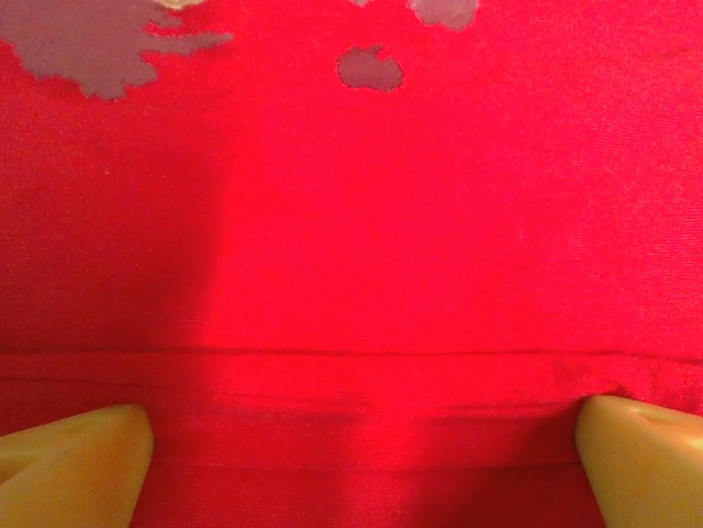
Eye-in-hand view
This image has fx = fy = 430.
How much must you move, and which ways, to put your fingers on the bright red cloth t-shirt near (363, 219) in mm?
Left 0 millimeters, up 38 millimeters, forward 23 millimeters
